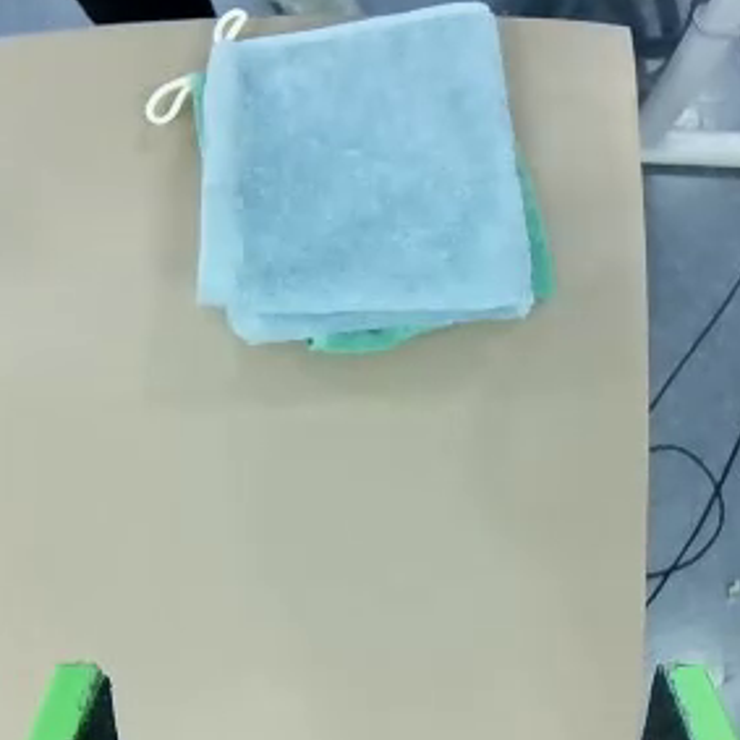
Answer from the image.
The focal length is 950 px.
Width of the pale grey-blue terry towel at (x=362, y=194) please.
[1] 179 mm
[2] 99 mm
[1] 179 mm
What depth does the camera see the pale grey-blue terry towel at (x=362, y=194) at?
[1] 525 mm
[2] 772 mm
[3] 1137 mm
[1] 525 mm
